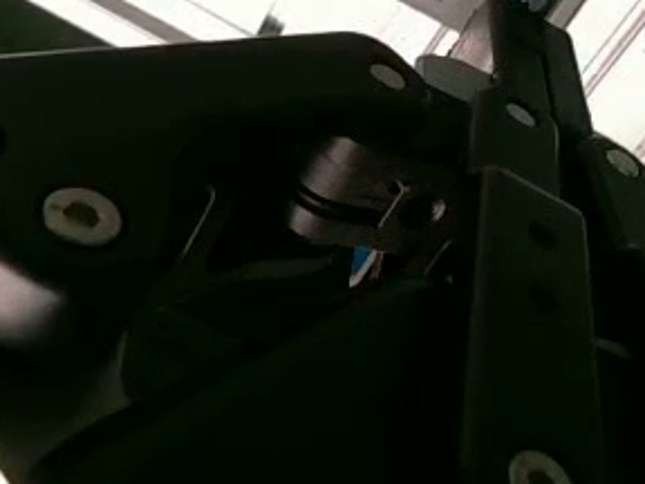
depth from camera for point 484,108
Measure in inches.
Somewhere near 5 inches.

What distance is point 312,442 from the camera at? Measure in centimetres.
That's 7 centimetres.

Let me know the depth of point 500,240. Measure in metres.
Approximately 0.09 metres.

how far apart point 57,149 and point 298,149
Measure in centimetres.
Best guess: 3 centimetres.

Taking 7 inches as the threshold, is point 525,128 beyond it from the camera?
no

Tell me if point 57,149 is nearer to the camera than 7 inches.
yes

